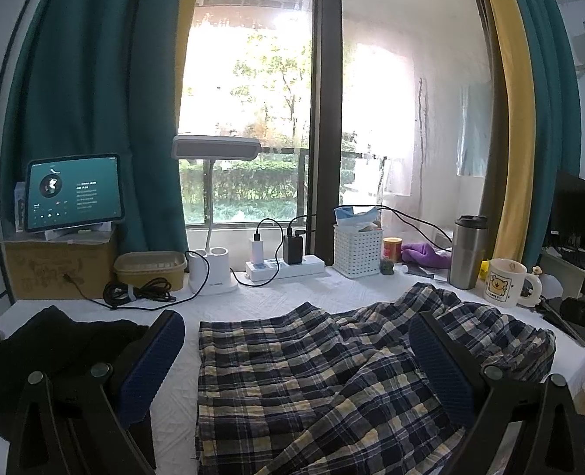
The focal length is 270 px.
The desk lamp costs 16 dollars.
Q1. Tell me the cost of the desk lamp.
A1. The desk lamp costs 16 dollars.

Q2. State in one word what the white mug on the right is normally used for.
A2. Drinking

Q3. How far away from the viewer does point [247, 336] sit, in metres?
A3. 0.389 m

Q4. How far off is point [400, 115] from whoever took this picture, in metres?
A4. 0.716 m

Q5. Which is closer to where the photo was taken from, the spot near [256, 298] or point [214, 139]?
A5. point [214, 139]

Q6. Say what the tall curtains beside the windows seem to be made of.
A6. Woven fabric

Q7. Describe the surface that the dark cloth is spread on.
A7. A white tabletop

